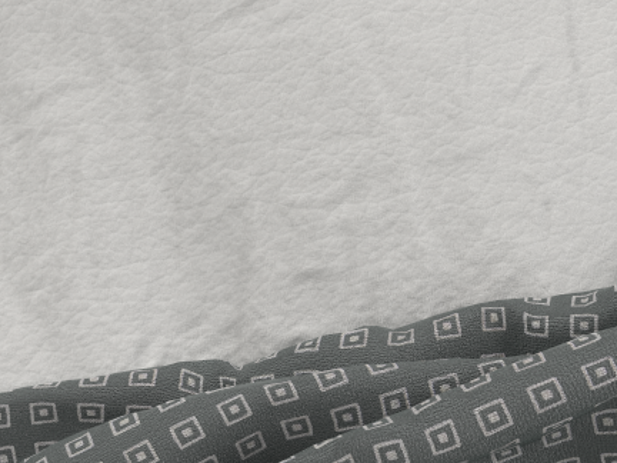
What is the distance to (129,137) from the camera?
0.65 m

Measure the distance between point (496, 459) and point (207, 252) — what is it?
6.9 inches

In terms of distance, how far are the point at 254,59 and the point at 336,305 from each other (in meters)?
0.13

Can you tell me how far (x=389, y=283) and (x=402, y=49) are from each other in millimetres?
118

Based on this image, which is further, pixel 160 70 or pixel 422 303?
pixel 160 70

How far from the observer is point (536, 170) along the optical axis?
0.61 m

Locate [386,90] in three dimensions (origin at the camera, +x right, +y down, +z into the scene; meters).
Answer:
(0.04, -0.07, 0.63)

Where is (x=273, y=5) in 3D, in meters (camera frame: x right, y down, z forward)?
(-0.02, -0.11, 0.64)

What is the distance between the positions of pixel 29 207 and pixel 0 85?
70mm

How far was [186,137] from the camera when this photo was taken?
0.64 metres

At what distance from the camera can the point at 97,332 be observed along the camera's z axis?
0.61 meters

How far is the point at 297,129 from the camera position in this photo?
626mm

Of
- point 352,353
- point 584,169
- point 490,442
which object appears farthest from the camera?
point 584,169

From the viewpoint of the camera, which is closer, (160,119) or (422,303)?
(422,303)

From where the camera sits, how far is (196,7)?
65 centimetres

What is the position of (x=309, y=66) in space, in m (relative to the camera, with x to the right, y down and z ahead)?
(0.00, -0.08, 0.63)

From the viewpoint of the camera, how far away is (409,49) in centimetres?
63

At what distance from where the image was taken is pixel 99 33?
66cm

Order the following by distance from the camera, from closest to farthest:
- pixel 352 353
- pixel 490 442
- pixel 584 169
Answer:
pixel 490 442 → pixel 352 353 → pixel 584 169

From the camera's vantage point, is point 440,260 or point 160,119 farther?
point 160,119

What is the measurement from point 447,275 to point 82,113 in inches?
8.0

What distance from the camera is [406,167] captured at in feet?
2.02

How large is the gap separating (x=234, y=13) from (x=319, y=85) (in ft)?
0.20
